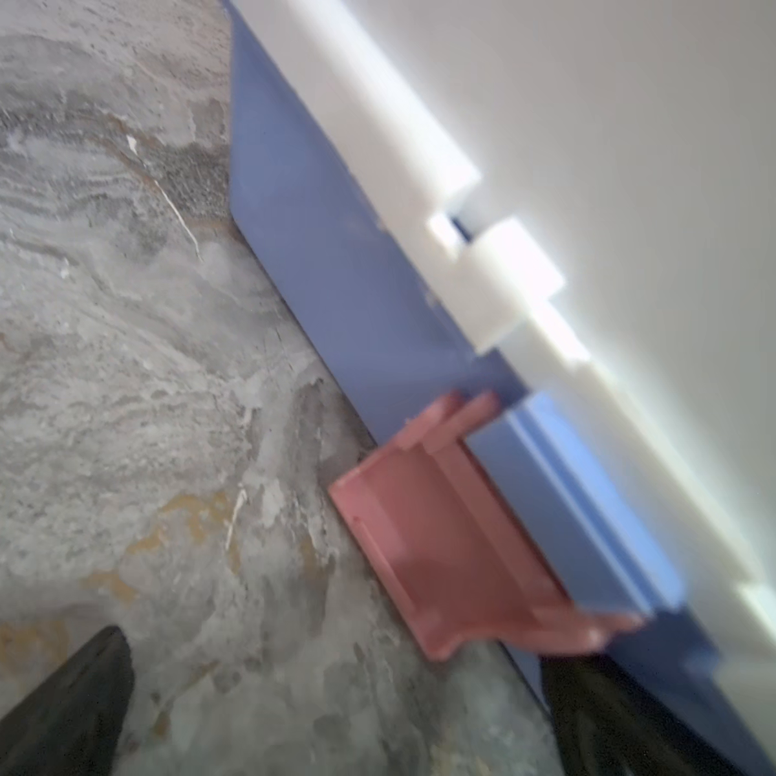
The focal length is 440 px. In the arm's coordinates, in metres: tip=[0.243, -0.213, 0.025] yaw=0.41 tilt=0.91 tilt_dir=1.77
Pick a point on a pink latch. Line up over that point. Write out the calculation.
Pink latch: at (458, 550)
Spot straight below the gripper: (311, 645)
Gap right in the image ≈ 0.023 m
Gap up in the image ≈ 0.018 m
Image right, in the arm's axes = (cos(yaw), sin(yaw)) = (cos(0.41), sin(0.41)) = (0.917, 0.399)
Image up, in the arm's axes = (-sin(yaw), cos(yaw)) = (-0.399, 0.917)
Move = gap right × image right + gap up × image up = 0.023 × (0.917, 0.399) + 0.018 × (-0.399, 0.917) = (0.014, 0.026) m
Target = tip + move = (0.243, -0.213) + (0.014, 0.026) = (0.257, -0.187) m
Distance to move = √(0.014² + 0.026²) = 0.030 m
Lined up already (within 0.02 m)? 0.030 ≥ 0.02, so no
